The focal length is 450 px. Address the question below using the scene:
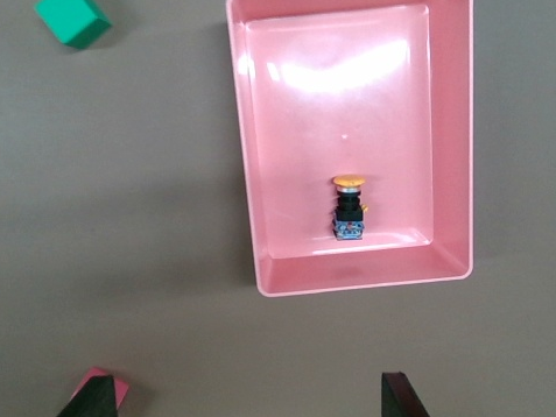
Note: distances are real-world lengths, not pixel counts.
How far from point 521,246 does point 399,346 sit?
0.703 ft

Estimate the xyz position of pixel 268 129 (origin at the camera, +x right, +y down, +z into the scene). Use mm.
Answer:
(-12, -98, 567)

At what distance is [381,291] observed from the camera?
0.613 metres

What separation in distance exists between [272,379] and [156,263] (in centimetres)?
23.3

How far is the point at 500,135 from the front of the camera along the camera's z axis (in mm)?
566

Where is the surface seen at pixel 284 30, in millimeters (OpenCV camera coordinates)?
(8, -211, 539)

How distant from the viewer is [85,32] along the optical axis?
1.650 feet

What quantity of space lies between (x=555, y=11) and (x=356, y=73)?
0.805 ft

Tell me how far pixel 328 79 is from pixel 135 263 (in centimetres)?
34.5

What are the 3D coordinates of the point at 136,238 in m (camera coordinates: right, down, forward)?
(-0.186, 0.039, 0.594)

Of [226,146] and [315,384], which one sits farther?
[315,384]

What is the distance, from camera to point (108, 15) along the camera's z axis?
533mm

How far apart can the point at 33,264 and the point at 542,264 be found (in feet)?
2.254

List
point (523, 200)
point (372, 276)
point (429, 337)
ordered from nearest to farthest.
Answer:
point (372, 276) → point (523, 200) → point (429, 337)

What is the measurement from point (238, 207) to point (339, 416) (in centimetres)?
34.5

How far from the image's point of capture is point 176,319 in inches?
24.41

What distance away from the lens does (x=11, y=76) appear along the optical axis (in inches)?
21.55

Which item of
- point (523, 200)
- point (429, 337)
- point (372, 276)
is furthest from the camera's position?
point (429, 337)

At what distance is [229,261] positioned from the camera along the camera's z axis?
60.2 centimetres

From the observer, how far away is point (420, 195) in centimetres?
58.5

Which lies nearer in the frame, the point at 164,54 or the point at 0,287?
the point at 164,54

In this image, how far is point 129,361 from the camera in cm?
63.4

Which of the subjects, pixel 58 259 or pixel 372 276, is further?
pixel 58 259
